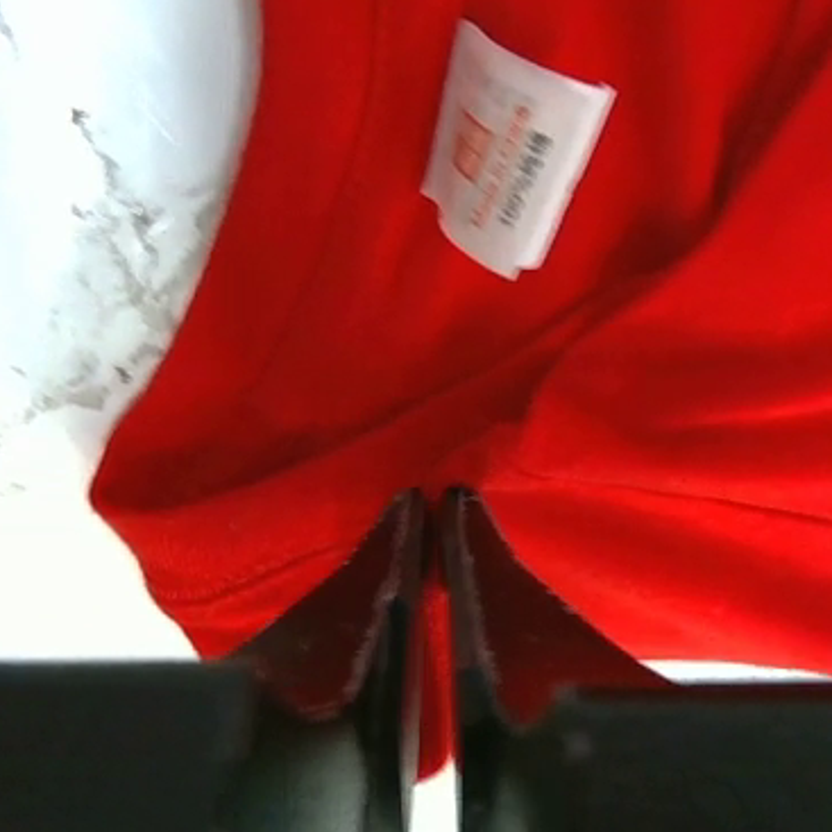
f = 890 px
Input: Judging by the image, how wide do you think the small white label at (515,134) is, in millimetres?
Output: The small white label at (515,134): about 21 millimetres.
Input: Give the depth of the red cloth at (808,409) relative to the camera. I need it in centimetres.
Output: 16.2 centimetres.
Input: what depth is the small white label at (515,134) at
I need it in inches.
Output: 4.5 inches from the camera.
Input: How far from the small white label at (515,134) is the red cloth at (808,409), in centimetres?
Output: Around 8.3 centimetres.
